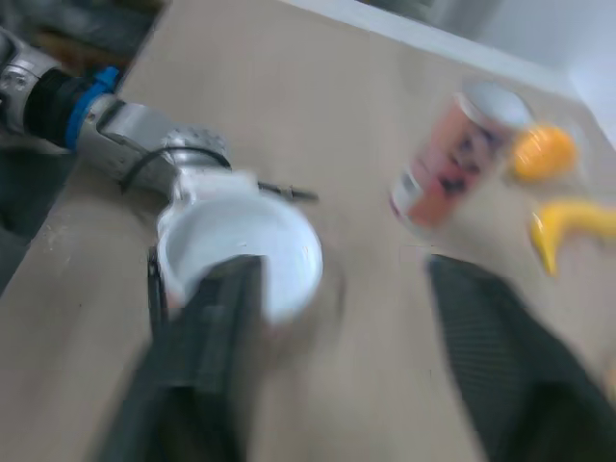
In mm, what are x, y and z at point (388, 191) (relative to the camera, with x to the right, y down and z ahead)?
(85, -46, 415)

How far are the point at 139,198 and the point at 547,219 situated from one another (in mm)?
437

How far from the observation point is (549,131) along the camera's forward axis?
18.93 inches

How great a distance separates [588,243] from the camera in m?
0.456

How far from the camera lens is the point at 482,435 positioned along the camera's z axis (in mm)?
75

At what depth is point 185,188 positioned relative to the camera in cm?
22.1

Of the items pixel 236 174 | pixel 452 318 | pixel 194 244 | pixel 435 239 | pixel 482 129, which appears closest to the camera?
pixel 452 318

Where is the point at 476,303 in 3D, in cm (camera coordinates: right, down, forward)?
(3.4, 1.4, 7.6)

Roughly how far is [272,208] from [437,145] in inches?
8.48

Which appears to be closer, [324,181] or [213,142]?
[213,142]

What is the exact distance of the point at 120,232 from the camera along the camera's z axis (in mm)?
305

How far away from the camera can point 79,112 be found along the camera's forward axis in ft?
0.932

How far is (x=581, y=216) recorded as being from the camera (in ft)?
1.463

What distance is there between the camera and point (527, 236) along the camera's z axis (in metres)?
0.436

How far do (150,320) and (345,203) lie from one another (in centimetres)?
21.1

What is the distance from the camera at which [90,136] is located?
29.0 centimetres

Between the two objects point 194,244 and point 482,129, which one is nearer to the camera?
point 194,244

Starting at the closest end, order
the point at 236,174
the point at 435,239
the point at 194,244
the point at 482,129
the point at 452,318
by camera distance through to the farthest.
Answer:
the point at 452,318
the point at 194,244
the point at 236,174
the point at 482,129
the point at 435,239

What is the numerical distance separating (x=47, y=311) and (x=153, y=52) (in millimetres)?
325

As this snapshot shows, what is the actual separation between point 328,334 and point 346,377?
0.115 feet

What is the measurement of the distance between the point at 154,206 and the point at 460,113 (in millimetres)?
272

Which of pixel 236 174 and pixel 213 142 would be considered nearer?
pixel 236 174

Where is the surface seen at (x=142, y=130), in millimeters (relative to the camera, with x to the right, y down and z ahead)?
(-130, -80, 292)
